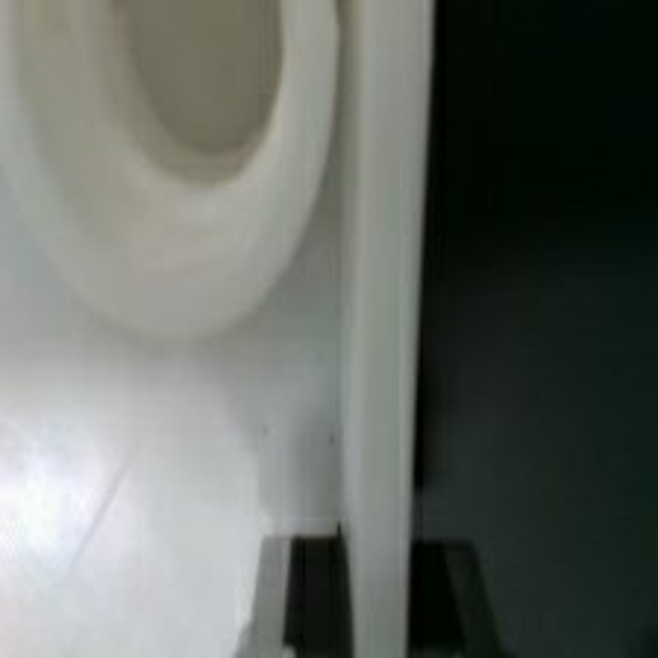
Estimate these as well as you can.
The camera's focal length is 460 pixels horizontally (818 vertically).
What depth would a depth sensor at the camera report for the surface at (527, 568) in m? Answer: 0.12 m
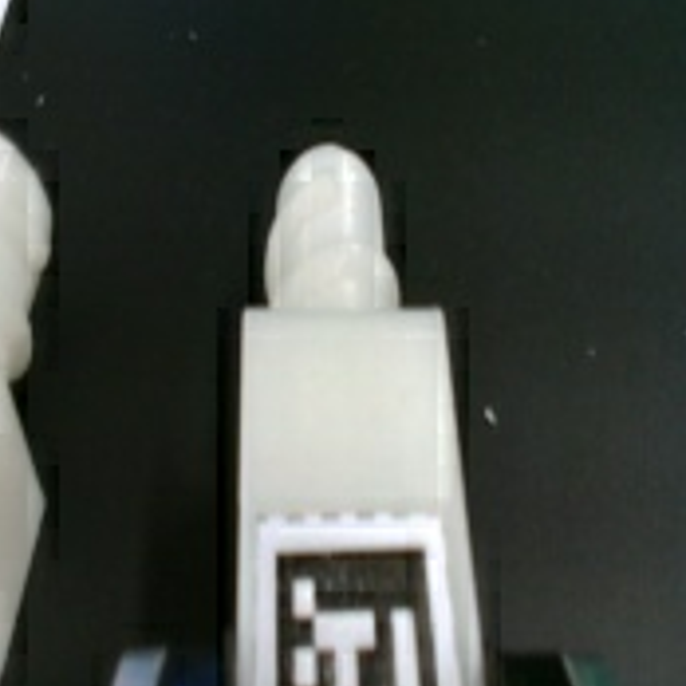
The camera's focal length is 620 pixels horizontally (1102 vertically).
What depth would a depth sensor at the camera report for the surface at (423, 250) in m? Answer: 0.14 m
